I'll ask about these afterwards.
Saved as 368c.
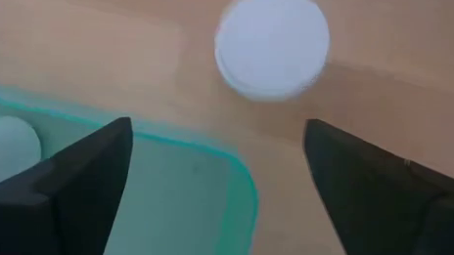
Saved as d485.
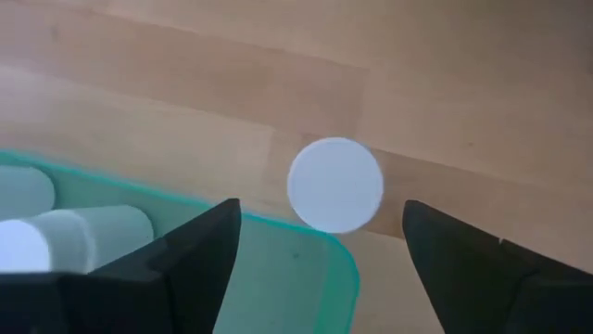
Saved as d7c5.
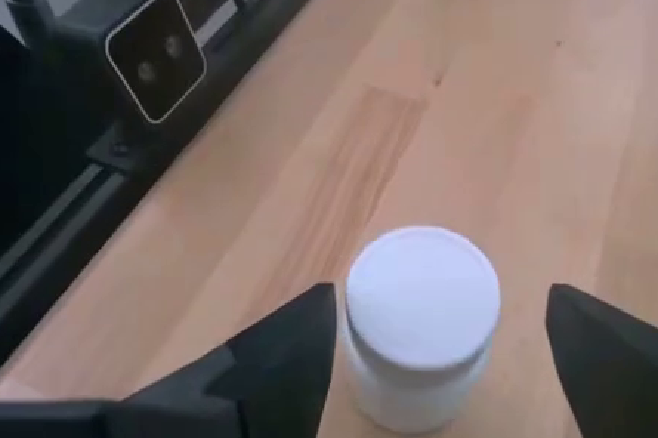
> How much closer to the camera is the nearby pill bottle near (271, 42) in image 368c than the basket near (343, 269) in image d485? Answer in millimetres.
72 mm.
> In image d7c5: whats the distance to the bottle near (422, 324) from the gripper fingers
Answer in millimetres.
9 mm.
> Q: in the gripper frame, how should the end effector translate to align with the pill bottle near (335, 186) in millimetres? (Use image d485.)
Right by 4 mm, up by 10 mm.
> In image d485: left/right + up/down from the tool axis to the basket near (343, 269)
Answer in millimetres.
Right by 18 mm, down by 63 mm.
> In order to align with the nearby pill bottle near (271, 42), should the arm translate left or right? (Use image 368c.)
Right.
